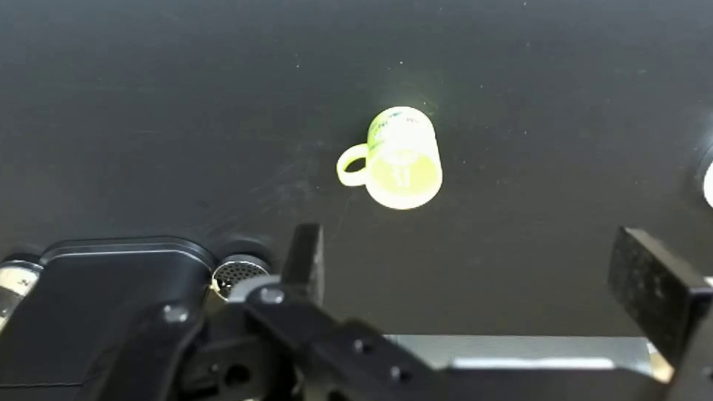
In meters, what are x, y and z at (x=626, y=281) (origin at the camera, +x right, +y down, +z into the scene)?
(0.077, 0.023, 0.152)

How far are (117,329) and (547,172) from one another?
0.591m

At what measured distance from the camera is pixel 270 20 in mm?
600

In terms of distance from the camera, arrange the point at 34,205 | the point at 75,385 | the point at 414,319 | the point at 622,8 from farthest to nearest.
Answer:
1. the point at 414,319
2. the point at 34,205
3. the point at 75,385
4. the point at 622,8

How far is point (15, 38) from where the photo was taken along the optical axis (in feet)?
2.049

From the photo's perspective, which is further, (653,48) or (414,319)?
(414,319)

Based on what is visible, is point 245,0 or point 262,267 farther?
point 262,267

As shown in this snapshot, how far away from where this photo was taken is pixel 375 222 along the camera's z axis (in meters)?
0.771

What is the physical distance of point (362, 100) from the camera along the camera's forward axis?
65.5 centimetres

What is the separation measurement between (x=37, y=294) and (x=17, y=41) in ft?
1.138

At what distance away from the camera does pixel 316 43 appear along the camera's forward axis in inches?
24.17

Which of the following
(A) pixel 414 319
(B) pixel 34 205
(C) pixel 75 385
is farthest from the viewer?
(A) pixel 414 319

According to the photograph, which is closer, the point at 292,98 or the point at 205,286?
the point at 292,98

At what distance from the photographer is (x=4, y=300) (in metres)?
0.789

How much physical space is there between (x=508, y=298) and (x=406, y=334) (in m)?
0.184

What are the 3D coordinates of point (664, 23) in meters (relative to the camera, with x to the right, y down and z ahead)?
(0.343, -0.197, 0.585)

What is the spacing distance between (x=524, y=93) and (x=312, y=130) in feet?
0.867

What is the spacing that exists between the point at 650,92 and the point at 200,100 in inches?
21.44

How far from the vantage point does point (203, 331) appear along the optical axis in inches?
4.23

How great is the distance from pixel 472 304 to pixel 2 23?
0.737 metres

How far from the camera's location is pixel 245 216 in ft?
2.537

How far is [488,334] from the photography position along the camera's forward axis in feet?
2.998

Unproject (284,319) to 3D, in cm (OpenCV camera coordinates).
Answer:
(-1.4, 2.4, 10.9)
